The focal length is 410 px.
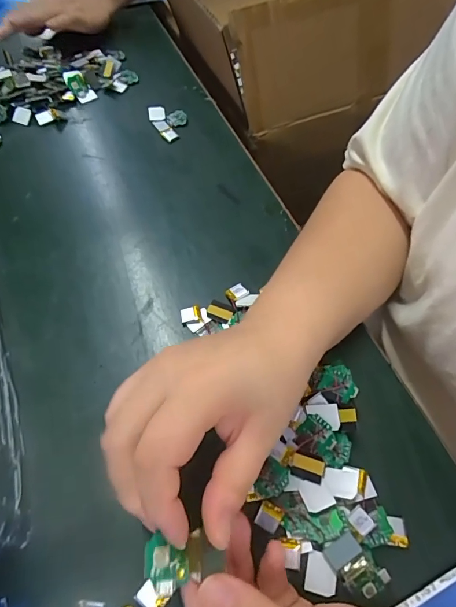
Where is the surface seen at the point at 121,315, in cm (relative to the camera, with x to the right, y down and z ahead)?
(-8.9, 1.0, 34.4)

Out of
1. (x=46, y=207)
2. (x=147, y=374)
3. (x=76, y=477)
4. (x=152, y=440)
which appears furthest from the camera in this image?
(x=46, y=207)

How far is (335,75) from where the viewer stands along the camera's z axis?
518 mm

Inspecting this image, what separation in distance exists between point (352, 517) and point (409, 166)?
0.238 m

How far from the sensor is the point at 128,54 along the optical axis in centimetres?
55.4

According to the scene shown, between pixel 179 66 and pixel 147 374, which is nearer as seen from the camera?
pixel 147 374

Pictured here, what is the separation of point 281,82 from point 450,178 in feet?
1.060

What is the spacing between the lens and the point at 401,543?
25.4 centimetres

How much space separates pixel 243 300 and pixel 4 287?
0.691 feet

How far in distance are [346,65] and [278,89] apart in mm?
95

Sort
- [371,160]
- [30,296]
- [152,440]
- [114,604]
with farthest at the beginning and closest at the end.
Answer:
[30,296], [371,160], [114,604], [152,440]

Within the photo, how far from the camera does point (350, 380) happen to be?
28.9cm

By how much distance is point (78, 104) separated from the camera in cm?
50.3

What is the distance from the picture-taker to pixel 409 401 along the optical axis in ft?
1.023

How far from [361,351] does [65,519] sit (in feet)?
0.804

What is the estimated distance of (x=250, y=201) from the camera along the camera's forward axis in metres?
0.411

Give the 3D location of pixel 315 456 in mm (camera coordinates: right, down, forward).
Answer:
(58, 101, 272)

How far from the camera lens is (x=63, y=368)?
1.055 feet

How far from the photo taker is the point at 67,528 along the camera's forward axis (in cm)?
26.6

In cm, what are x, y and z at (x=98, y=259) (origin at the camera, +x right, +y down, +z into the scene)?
(-11.8, -4.0, 37.6)

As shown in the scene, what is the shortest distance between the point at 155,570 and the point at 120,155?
0.399 meters

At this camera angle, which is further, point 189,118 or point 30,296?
point 189,118
